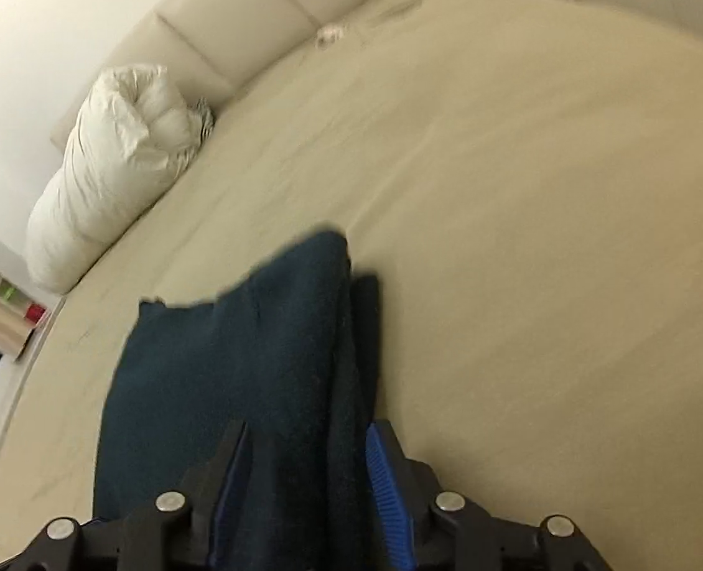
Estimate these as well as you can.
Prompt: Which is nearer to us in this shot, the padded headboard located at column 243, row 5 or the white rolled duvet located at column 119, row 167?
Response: The white rolled duvet.

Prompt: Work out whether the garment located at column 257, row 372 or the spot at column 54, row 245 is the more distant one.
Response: The spot at column 54, row 245.

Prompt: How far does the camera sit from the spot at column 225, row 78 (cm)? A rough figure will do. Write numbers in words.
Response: One hundred fifty-two centimetres.

